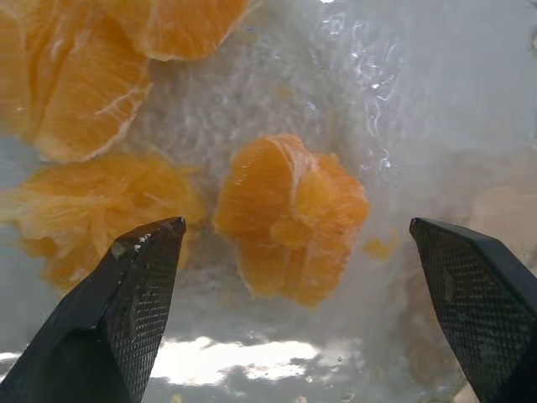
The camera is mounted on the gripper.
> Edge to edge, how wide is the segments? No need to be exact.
~2in
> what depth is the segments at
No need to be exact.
~4in
